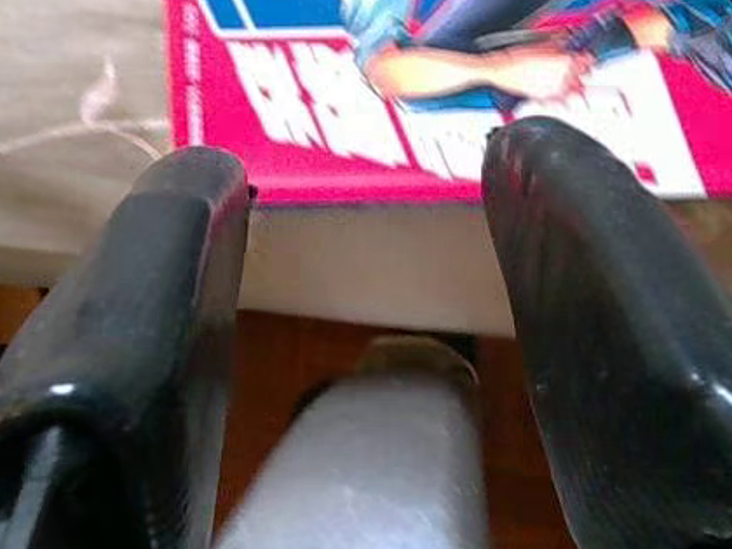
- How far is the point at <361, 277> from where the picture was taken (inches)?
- 9.3 inches
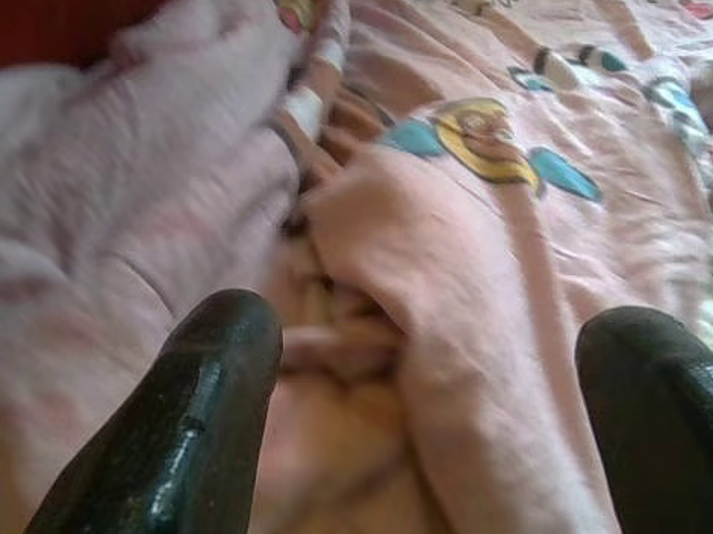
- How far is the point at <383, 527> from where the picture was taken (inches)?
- 8.6 inches
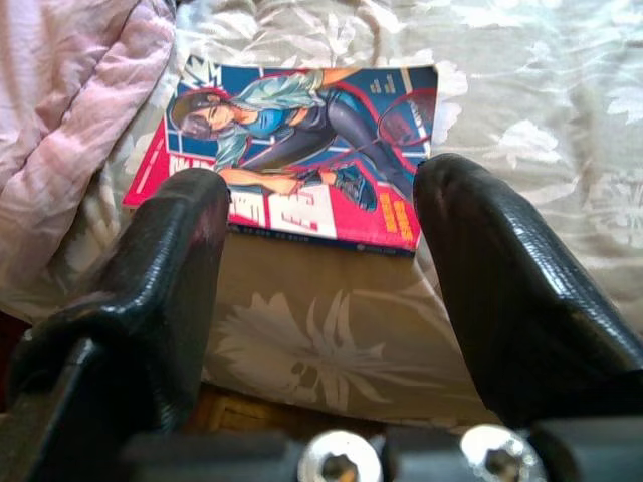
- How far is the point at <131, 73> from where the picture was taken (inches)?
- 13.0 inches
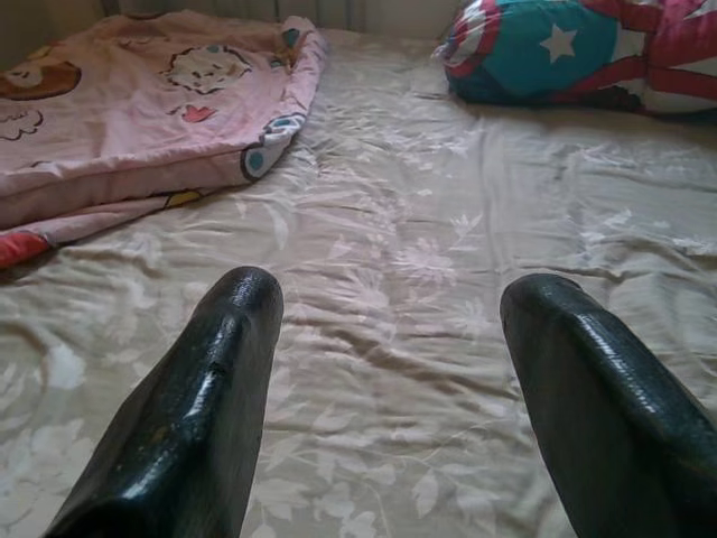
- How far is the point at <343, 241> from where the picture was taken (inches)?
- 24.0 inches
